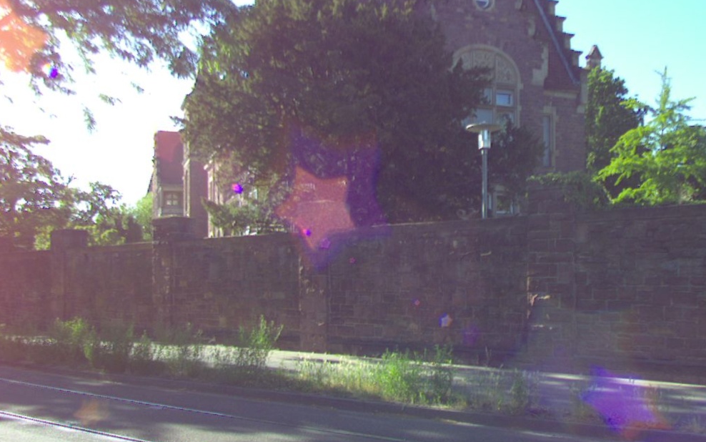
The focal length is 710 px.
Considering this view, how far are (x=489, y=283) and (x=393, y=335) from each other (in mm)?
2077

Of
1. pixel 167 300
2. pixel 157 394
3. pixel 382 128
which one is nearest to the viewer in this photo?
pixel 157 394

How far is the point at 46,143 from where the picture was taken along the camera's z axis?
4534 centimetres

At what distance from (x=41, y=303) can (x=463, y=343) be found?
45.1ft

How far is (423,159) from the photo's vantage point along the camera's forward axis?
18546 mm

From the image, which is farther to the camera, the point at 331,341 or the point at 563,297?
the point at 331,341

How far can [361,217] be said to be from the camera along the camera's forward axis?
797 inches

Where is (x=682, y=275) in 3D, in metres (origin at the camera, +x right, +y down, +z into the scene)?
(4.34, 0.70, 9.21)

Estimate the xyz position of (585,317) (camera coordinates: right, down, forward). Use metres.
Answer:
(3.33, 1.34, 10.02)

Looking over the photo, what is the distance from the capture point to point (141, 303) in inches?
674

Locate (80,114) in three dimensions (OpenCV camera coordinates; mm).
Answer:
(-7552, -2860, 20307)

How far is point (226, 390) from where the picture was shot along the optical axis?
9613 millimetres

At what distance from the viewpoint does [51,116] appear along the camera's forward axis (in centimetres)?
2088

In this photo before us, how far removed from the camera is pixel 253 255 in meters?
14.7

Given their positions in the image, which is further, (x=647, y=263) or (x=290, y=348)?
(x=290, y=348)

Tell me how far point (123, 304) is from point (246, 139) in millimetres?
5275

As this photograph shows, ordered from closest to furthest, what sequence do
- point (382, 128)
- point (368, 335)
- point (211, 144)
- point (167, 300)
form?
point (368, 335)
point (167, 300)
point (382, 128)
point (211, 144)

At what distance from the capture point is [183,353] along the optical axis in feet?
37.0

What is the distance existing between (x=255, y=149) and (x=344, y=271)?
7.15 meters

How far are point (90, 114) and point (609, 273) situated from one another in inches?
619

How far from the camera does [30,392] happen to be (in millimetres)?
10527

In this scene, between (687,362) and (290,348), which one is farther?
(290,348)

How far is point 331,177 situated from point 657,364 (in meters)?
12.8
